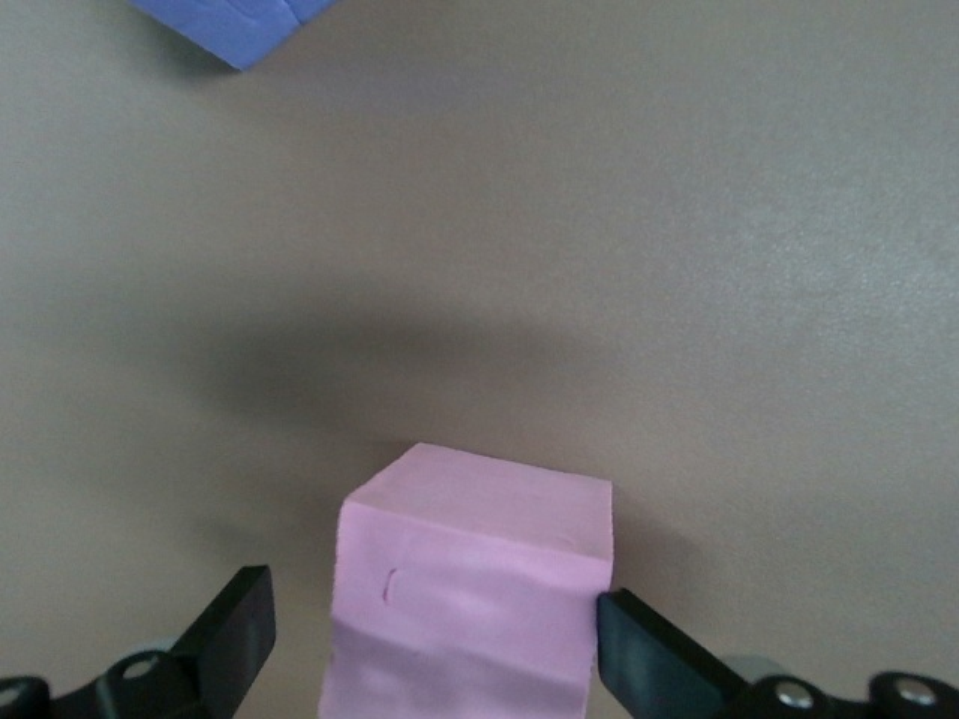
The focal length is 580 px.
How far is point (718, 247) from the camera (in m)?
0.167
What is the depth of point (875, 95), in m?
0.156
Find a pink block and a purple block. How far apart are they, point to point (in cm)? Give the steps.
Pink block: at (474, 560), depth ≈ 12.7 cm
Purple block: at (237, 30), depth ≈ 17.1 cm
Gap across the image ≈ 15.9 cm
Depth gap = 17.1 − 12.7 = 4.4 cm
Straight-line distance = √(gap across the image² + depth gap²) = √(15.9² + 4.4²) = 16.5 cm
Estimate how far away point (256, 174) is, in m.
0.193
